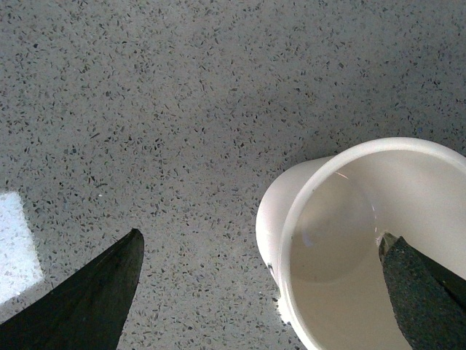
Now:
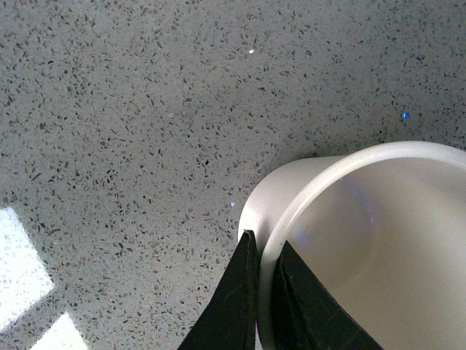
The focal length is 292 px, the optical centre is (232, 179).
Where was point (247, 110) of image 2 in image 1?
[282, 105]
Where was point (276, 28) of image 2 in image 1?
[316, 40]
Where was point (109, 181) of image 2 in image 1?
[157, 148]
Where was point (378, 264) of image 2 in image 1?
hidden
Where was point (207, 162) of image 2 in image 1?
[242, 145]
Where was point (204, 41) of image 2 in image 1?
[254, 43]
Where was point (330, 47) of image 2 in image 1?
[359, 63]
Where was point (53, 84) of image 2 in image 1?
[123, 60]
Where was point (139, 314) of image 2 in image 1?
[164, 270]
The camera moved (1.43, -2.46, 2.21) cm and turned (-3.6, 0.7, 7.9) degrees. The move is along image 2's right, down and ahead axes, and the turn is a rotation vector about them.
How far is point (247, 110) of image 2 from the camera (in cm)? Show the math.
Same point in image 1: (282, 105)
Lens distortion: small
Without the rotation = (282, 105) rotated by (3.6, -0.7, -7.9) degrees = (267, 79)
Parallax in y = 79 - 110 = -31 px
Pixels from centre = 79 - 179 = -100 px
Depth = (focal length · move down - pixels from centre · move ahead) / parallax = (292 · (-2.46) - (-100) · 2.21) / (-31) = (-718.32 - (-221)) / (-31) = -497.32 / (-31) = 16.0 cm
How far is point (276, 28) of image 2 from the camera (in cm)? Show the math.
Same point in image 1: (316, 40)
Lens distortion: small
Without the rotation = (316, 40) rotated by (3.6, -0.7, -7.9) degrees = (293, 7)
Parallax in y = 7 - 28 = -21 px
Pixels from centre = 7 - 179 = -172 px
Depth = (focal length · move down - pixels from centre · move ahead) / parallax = (292 · (-2.46) - (-172) · 2.21) / (-21) = (-718.32 - (-380.12)) / (-21) = -338.2 / (-21) = 16.1 cm
